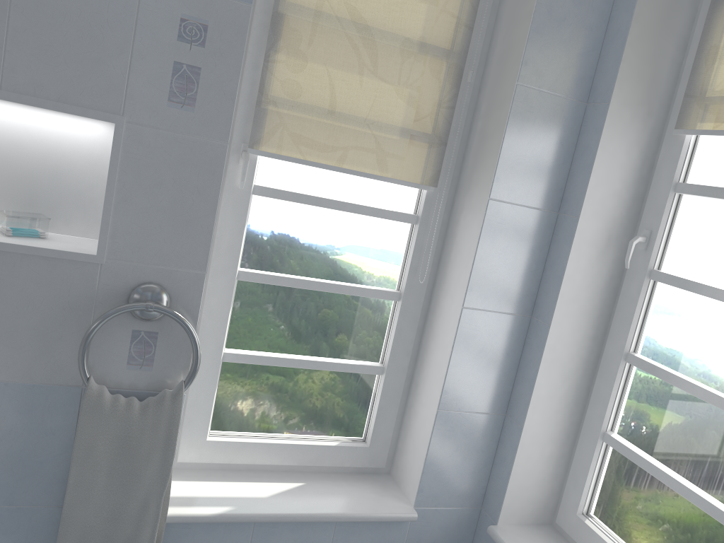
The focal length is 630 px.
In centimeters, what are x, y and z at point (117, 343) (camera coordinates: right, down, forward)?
(-62, 18, 158)

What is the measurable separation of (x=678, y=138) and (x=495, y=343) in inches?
31.0

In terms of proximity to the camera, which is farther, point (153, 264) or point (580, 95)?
point (580, 95)

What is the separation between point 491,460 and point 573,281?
0.65 m

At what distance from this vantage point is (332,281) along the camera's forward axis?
1951 millimetres

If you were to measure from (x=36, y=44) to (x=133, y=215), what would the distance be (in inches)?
16.7

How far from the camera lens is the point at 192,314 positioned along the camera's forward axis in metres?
1.63

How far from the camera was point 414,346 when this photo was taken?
2.10m

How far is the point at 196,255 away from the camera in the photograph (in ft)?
5.23

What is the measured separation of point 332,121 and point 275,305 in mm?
573

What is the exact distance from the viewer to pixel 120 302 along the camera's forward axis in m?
1.56

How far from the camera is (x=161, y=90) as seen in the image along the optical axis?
1482 millimetres

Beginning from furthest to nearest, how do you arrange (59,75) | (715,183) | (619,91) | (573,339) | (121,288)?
(573,339)
(619,91)
(715,183)
(121,288)
(59,75)

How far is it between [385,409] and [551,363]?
0.56m

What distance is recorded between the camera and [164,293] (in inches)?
62.1

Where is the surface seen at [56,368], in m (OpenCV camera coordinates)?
(-0.75, 0.24, 1.55)

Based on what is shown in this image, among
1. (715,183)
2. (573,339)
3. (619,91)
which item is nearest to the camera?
(715,183)

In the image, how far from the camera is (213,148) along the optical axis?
61.1 inches

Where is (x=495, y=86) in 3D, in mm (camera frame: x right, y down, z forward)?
(400, -555, 1883)

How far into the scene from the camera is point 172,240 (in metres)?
1.57

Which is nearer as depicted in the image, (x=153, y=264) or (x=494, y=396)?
(x=153, y=264)

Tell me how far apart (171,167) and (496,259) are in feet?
3.17

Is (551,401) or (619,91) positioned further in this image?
(551,401)
